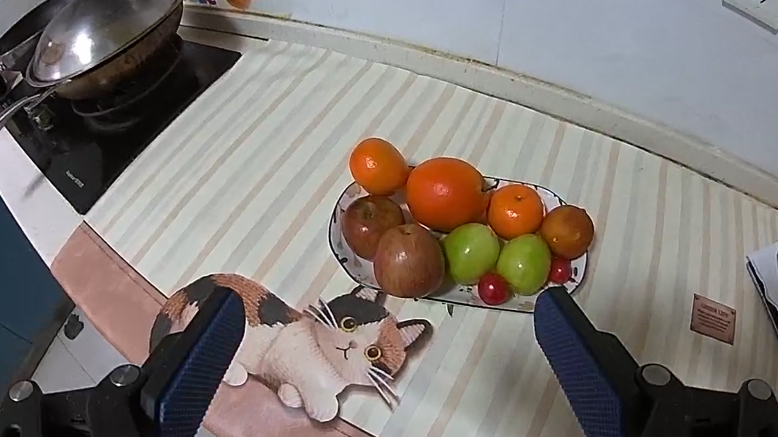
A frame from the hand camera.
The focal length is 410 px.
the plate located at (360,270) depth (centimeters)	40
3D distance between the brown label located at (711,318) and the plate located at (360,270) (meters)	0.42
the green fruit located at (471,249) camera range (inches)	14
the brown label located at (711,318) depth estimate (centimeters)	35
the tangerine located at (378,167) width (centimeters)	6
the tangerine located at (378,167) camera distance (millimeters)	413
